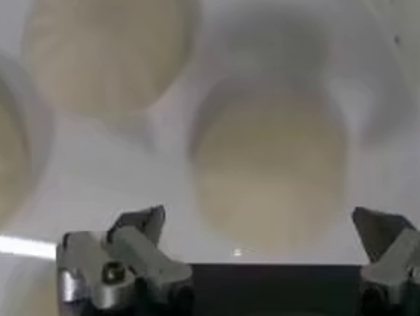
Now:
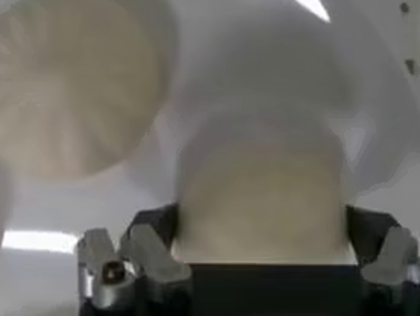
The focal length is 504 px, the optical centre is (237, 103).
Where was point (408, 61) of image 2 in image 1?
[395, 37]
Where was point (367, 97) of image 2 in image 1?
[360, 65]
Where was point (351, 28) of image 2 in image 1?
[346, 5]
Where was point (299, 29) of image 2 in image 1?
[302, 5]
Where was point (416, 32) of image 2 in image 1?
[402, 12]
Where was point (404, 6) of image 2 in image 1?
out of view
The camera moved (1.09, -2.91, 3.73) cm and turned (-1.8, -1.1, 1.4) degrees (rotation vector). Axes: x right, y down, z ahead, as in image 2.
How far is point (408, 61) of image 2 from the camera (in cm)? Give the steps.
In image 1: (395, 37)
Lens distortion: small
With the camera's turn undone = (395, 37) rotated by (1.8, 1.1, -1.4) degrees = (405, 16)
Disparity in y = 16 - 61 = -45 px
Pixels from centre = 16 - 103 = -87 px
Depth = (focal length * move down - pixels from centre * move ahead) / disparity = (504 * (-2.91) - (-87) * 3.73) / (-45) = (-1466.64 - (-324.51)) / (-45) = -1142.13 / (-45) = 25.4 cm
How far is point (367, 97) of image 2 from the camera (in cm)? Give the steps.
In image 1: (360, 65)
Lens distortion: small
With the camera's turn undone = (360, 65) rotated by (1.8, 1.1, -1.4) degrees = (370, 46)
Disparity in y = 46 - 97 = -51 px
Pixels from centre = 46 - 103 = -57 px
Depth = (focal length * move down - pixels from centre * move ahead) / disparity = (504 * (-2.91) - (-57) * 3.73) / (-51) = (-1466.64 - (-212.61)) / (-51) = -1254.03 / (-51) = 24.6 cm
